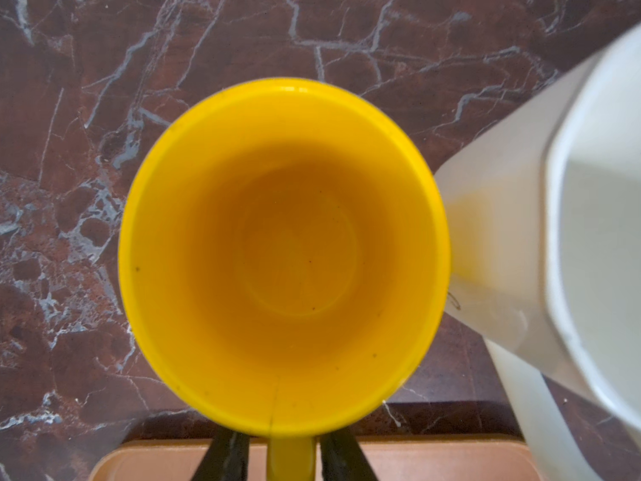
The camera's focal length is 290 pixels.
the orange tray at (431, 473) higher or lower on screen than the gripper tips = lower
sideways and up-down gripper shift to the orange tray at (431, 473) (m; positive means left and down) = [-0.08, 0.08]
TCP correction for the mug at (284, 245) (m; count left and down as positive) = [0.00, -0.03]
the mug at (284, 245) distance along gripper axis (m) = 0.07
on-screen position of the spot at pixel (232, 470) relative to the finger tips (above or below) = below
